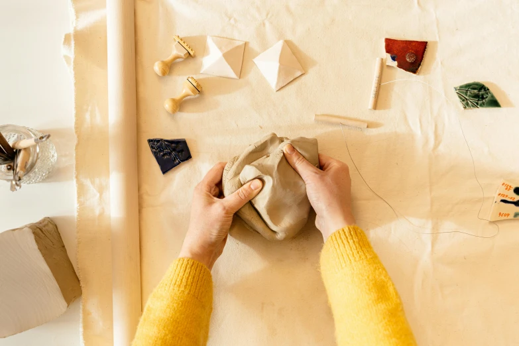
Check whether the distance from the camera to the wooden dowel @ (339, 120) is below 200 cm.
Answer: yep
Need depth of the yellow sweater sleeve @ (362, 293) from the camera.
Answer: 58.0 cm
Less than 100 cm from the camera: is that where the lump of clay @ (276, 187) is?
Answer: yep
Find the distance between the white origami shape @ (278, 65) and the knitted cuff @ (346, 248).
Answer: 29.4 cm
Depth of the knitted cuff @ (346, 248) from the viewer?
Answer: 61.9 cm
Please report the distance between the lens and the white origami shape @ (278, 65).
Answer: 69.6 cm
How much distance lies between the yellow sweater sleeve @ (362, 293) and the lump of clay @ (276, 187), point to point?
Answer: 17.8 cm
